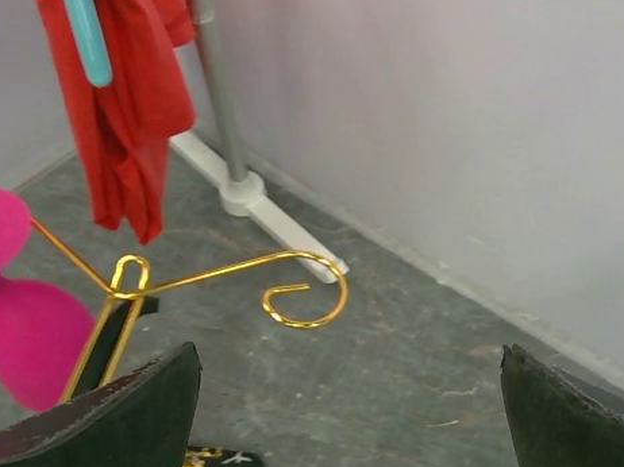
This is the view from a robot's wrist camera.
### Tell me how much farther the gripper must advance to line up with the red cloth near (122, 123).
24.7 centimetres.

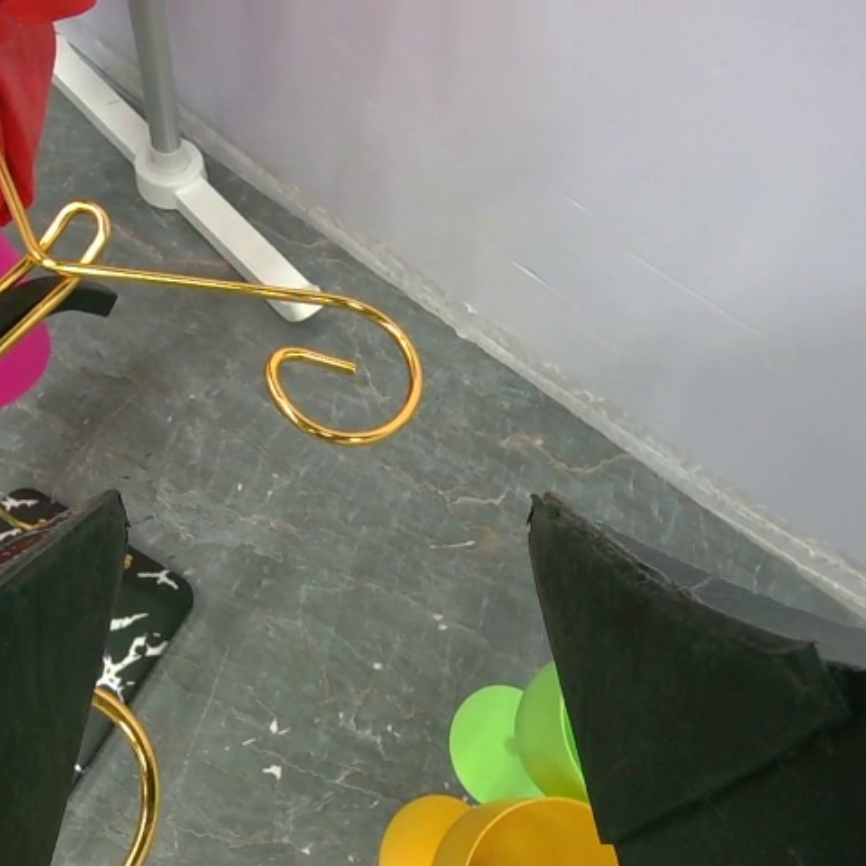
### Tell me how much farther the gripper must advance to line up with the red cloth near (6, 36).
24.5 centimetres.

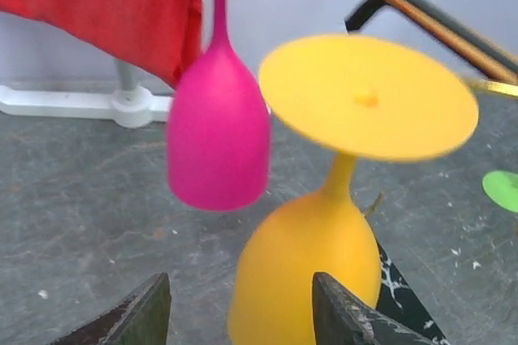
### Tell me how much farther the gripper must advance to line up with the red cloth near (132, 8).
24.1 centimetres.

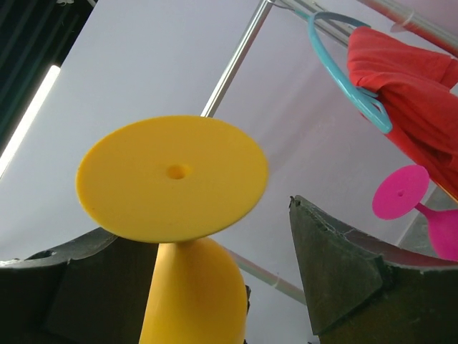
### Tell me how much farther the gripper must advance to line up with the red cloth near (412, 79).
17.5 centimetres.

